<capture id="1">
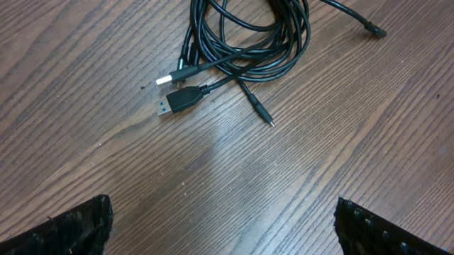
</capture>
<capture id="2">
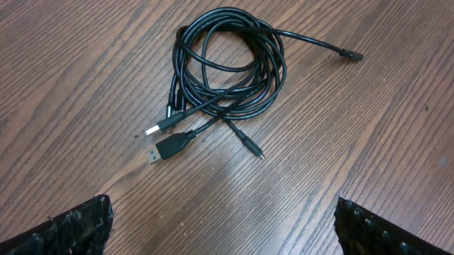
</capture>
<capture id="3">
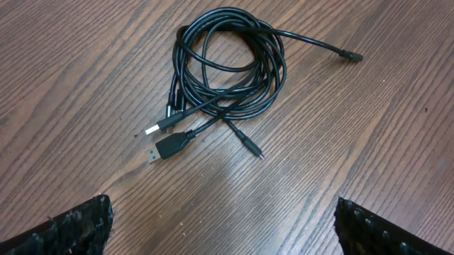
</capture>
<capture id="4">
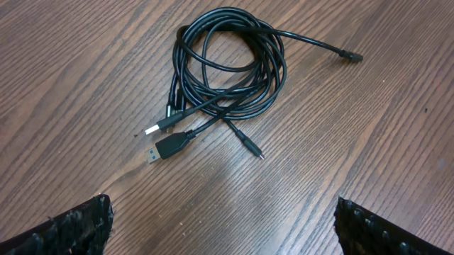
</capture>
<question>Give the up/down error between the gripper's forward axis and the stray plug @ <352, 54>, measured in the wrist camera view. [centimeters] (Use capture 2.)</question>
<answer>3.3 cm up</answer>
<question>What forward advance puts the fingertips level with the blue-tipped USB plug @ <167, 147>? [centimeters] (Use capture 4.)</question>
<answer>approx. 10.5 cm</answer>
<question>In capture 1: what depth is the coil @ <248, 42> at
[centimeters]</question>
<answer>approx. 24.2 cm</answer>
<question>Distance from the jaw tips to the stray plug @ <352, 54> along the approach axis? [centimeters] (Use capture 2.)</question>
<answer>approx. 19.9 cm</answer>
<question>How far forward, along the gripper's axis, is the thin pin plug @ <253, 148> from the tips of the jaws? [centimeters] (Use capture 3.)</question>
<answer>approx. 14.0 cm</answer>
